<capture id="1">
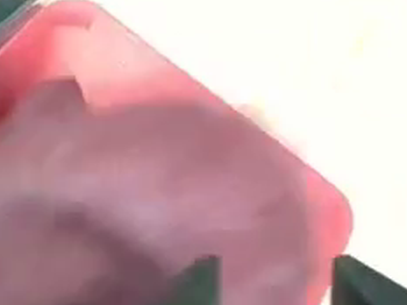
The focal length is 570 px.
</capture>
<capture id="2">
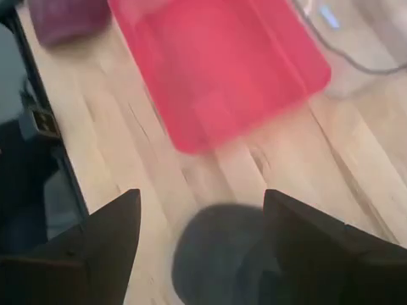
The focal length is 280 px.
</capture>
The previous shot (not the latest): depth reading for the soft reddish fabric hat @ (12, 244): 25.3 cm
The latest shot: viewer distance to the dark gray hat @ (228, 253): 33.0 cm
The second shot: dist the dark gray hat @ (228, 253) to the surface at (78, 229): 28.8 cm
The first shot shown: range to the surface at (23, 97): 27.2 cm
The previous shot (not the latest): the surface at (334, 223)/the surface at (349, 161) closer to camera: the surface at (334, 223)
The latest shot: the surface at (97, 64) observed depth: 42.1 cm
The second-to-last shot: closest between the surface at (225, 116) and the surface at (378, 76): the surface at (225, 116)
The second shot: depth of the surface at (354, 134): 36.0 cm
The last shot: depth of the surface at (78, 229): 6.7 cm
